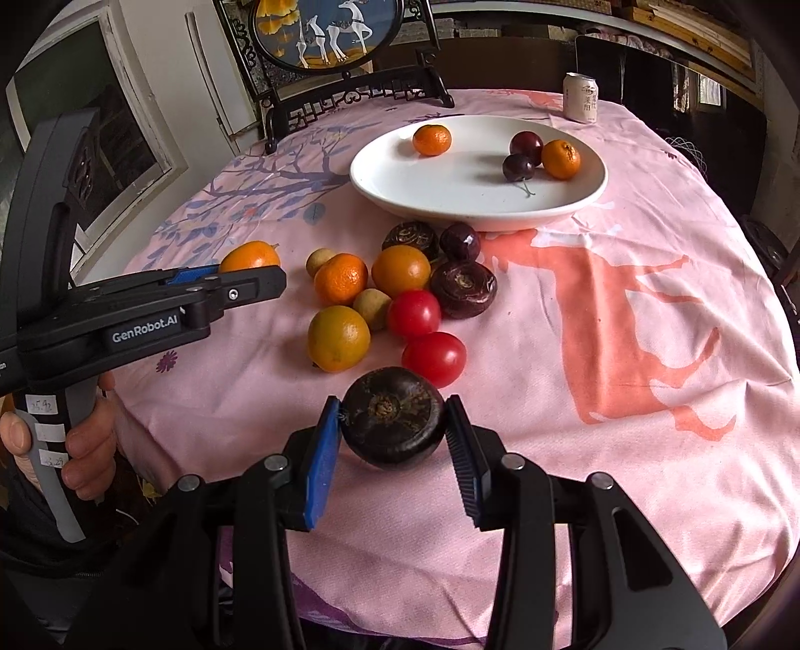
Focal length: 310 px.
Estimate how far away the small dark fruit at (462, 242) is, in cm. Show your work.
True span ≈ 2.7 cm
Endpoints: (439, 242), (480, 242)
Span in pixels = 480 - 439 = 41 px
Depth = focal length * true span / span in pixels = 310 * 2.7 / 41 = 20.4 cm
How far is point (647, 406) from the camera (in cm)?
12.2
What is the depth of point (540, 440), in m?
0.12
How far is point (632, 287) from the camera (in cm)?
16.7
